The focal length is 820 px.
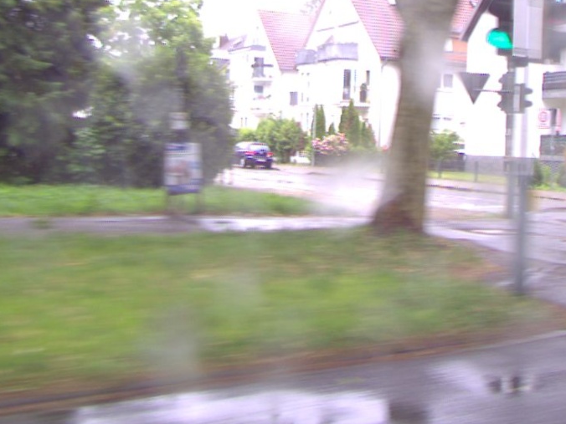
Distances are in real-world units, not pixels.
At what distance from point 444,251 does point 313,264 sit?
200 centimetres

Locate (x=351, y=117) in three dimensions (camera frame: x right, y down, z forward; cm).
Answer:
(412, -545, 4901)

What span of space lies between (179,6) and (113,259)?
1240 inches

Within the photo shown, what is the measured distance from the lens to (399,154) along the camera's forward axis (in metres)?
10.7

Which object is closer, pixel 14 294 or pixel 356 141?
pixel 14 294

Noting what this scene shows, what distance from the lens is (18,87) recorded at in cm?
2263

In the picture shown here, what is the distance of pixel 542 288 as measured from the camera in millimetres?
8396

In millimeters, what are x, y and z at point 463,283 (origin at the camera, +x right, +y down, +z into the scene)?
(1645, 616, 7480)

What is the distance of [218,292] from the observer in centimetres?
696

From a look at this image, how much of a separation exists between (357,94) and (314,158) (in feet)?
26.3

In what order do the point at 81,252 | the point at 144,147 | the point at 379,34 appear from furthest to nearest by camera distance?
the point at 379,34, the point at 144,147, the point at 81,252

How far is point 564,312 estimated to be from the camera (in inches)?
285

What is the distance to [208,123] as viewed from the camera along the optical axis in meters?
23.1

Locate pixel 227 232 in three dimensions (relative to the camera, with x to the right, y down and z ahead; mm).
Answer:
(-676, 245, 10260)

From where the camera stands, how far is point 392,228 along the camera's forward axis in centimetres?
1044

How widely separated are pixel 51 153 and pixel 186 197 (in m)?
9.85

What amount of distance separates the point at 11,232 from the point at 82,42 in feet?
50.4

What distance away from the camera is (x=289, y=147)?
51.4 m

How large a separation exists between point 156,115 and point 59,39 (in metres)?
3.58

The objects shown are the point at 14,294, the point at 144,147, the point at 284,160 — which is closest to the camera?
the point at 14,294

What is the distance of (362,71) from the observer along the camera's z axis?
54.3 metres

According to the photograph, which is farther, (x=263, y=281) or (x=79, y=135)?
(x=79, y=135)
